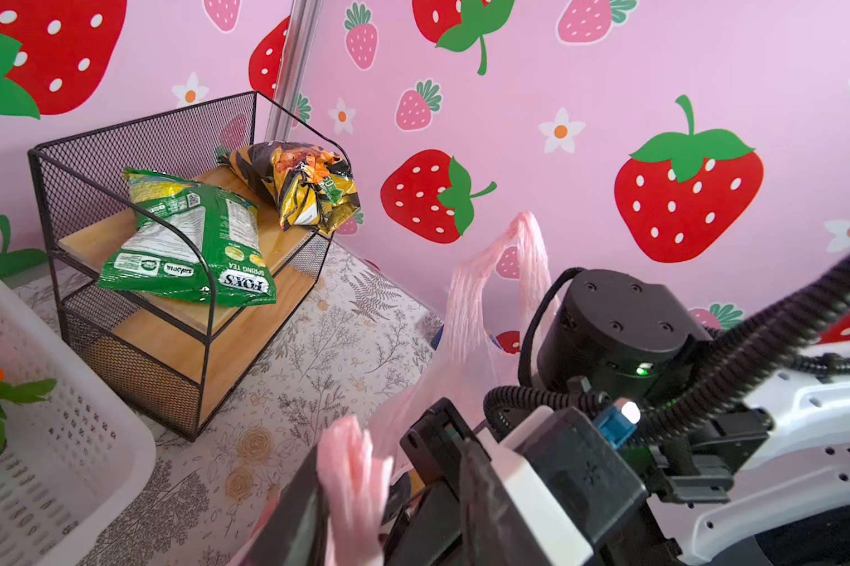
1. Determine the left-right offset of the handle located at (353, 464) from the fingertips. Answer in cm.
Estimate: 1.1 cm to the left.
